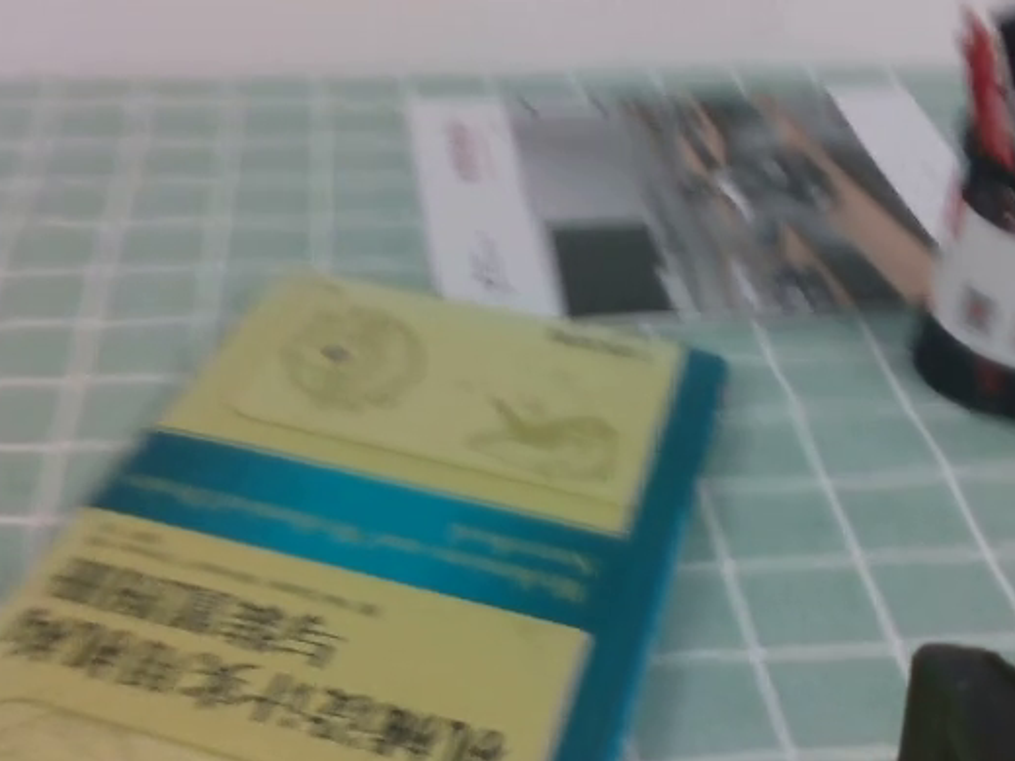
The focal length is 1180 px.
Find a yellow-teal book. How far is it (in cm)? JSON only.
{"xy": [360, 588], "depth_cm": 39.6}
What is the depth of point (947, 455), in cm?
48.9
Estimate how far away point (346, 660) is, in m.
0.37
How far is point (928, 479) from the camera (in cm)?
47.9
